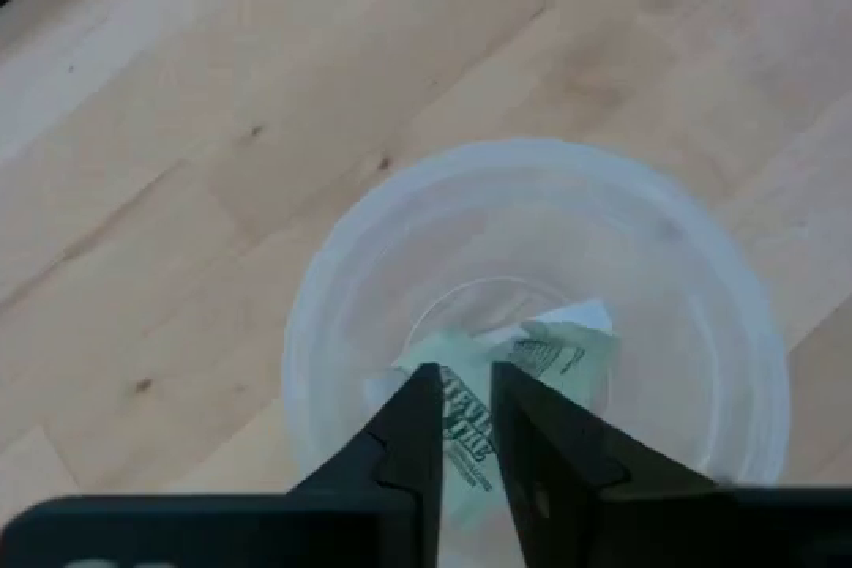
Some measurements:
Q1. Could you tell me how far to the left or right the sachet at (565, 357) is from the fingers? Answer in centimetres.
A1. 3.7 centimetres right

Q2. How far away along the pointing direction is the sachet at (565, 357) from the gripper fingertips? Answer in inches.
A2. 1.8 inches

